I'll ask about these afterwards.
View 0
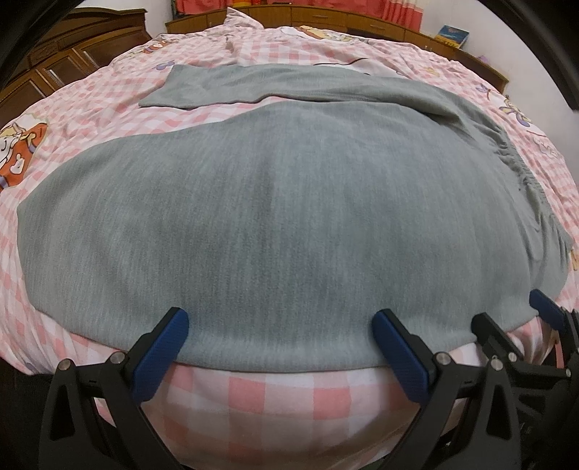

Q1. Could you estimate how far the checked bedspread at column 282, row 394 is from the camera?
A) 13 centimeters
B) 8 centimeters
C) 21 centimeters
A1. B

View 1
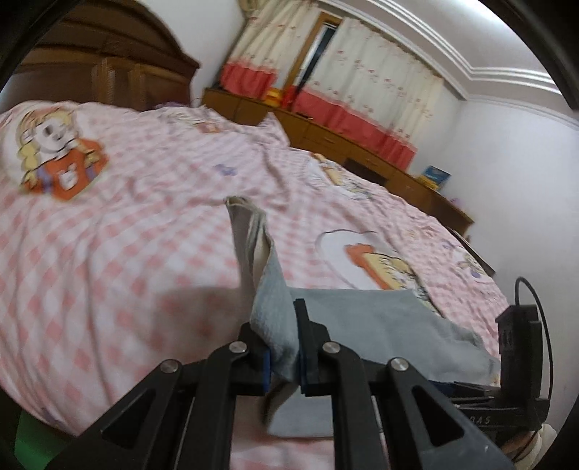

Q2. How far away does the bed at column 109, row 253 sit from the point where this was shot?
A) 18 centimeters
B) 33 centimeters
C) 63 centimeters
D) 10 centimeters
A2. A

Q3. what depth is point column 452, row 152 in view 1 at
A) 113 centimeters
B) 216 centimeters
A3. B

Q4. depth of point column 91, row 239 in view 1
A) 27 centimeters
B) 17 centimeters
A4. B

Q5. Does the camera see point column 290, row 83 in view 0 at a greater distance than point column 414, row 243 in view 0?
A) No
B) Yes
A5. B

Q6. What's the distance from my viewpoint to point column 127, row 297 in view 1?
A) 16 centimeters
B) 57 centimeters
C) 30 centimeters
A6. A

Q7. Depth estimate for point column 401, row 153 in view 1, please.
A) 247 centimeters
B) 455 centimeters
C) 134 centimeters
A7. A

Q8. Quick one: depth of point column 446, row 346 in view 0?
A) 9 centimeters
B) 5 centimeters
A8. A

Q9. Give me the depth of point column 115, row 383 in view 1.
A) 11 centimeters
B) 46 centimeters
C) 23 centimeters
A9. A

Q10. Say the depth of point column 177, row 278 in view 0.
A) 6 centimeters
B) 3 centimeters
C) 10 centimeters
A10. C

